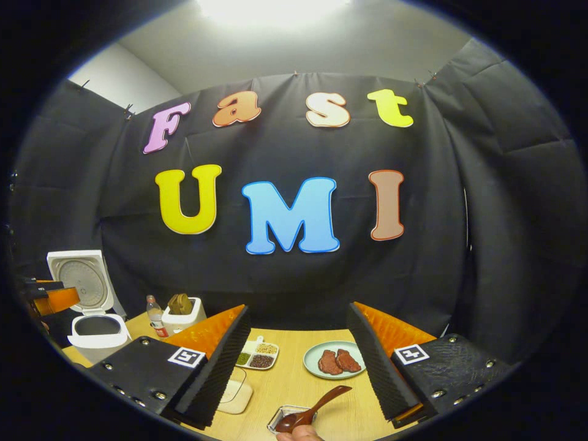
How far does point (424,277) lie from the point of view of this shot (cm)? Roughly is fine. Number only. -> 60
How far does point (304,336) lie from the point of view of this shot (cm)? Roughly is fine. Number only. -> 55
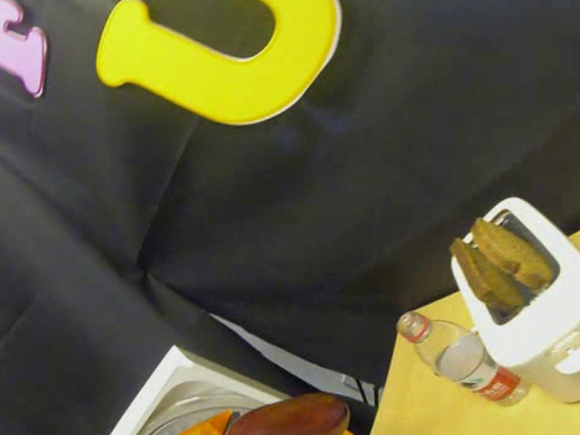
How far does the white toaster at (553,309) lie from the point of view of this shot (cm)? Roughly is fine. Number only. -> 29
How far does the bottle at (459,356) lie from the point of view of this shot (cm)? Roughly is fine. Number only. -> 39
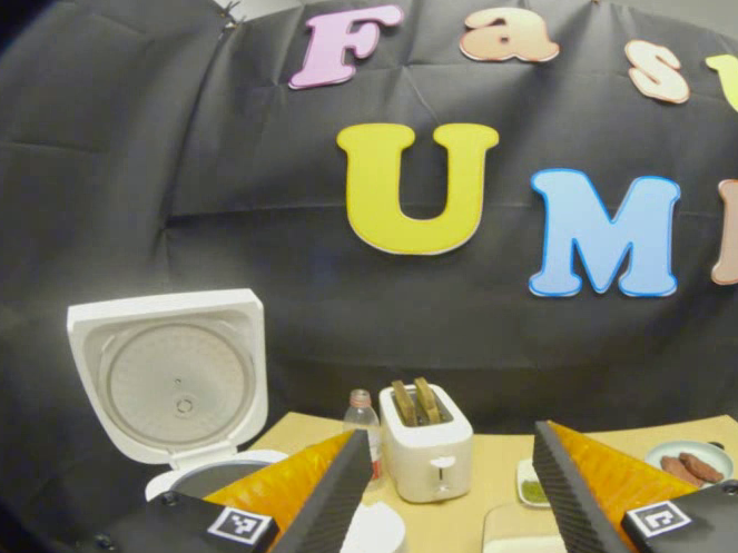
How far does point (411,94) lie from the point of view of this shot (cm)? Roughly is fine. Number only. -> 74
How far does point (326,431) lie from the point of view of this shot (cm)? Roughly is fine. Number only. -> 82
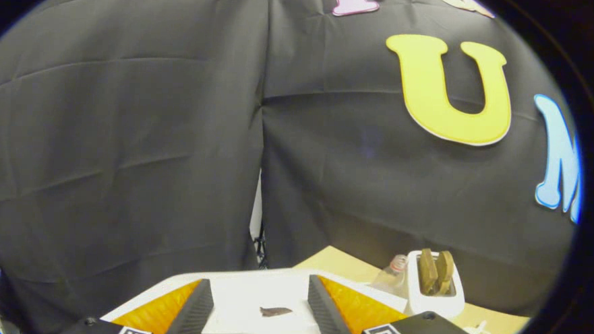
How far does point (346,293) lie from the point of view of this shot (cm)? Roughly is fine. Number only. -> 11
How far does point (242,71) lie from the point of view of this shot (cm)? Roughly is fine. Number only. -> 54
